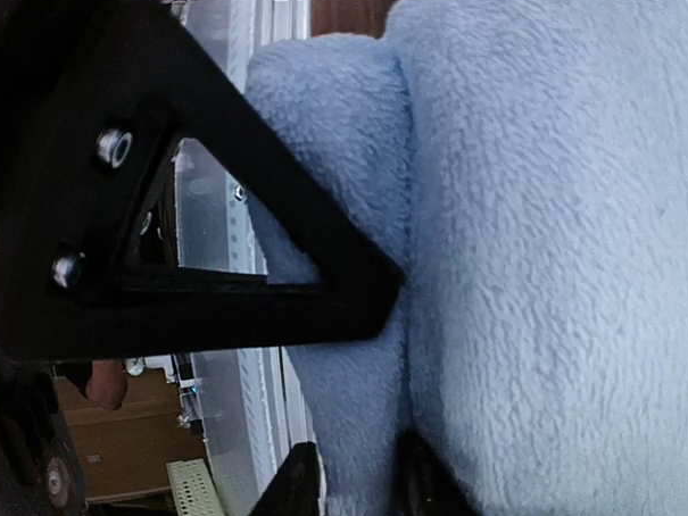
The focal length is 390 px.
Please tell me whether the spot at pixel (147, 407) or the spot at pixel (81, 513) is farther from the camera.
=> the spot at pixel (147, 407)
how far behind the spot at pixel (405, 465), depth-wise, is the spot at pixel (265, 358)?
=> approx. 14.2 centimetres
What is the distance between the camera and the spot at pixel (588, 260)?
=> approx. 5.1 centimetres
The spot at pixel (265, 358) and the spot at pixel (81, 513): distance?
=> approx. 14.5 centimetres
